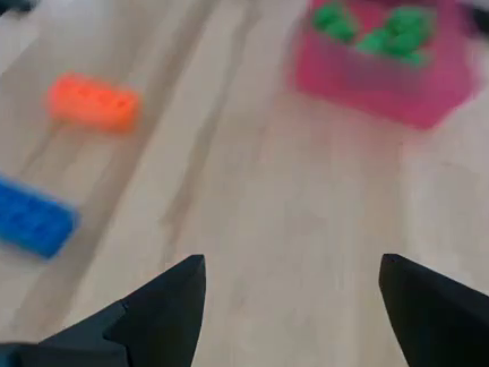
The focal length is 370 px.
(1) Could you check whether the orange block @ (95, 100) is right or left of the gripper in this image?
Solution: Left
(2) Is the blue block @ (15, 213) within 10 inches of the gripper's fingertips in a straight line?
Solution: Yes
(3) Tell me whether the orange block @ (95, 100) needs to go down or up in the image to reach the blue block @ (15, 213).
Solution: Down
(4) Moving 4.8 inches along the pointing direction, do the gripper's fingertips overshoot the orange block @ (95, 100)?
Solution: No
